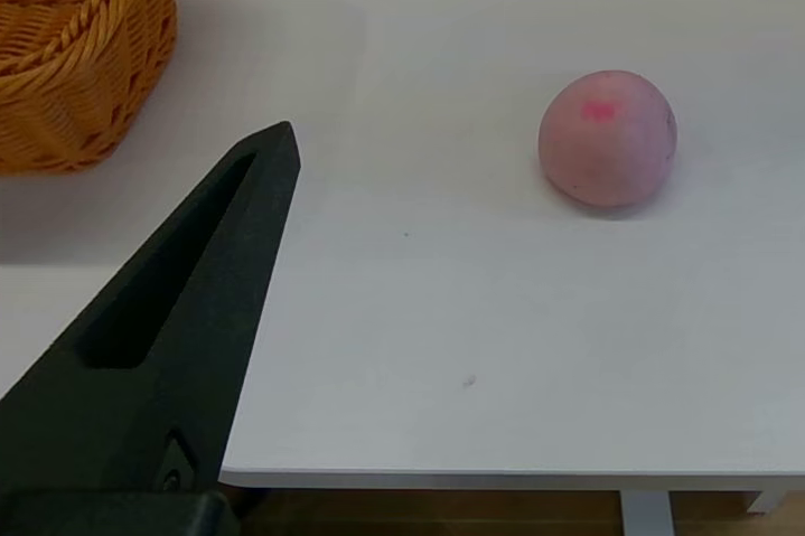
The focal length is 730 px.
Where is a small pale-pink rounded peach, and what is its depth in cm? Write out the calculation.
Position in the image: (606, 130)
Edges: (539, 139), (675, 139)
Size in pixels = 675 - 539 = 136 px
Actual size ≈ 5.6 cm
Depth = focal length · actual size / size in pixels = 730 · 5.6 / 136 = 30.1 cm
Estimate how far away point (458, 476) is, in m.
0.232
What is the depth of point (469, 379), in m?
0.252
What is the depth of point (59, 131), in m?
0.296
